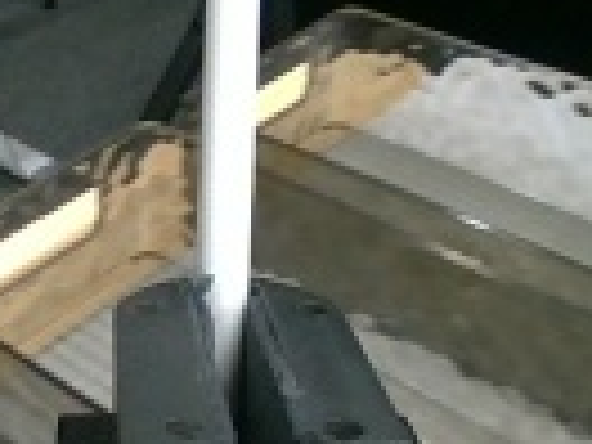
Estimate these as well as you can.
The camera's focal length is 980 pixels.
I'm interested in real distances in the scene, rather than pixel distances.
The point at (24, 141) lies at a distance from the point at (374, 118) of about 135.2 cm.
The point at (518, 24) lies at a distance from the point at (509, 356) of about 60.4 cm.
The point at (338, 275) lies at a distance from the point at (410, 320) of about 3.7 cm.
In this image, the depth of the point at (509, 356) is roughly 41.8 cm.
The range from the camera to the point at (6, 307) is 42.0 cm.
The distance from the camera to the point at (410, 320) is 43.8 cm.
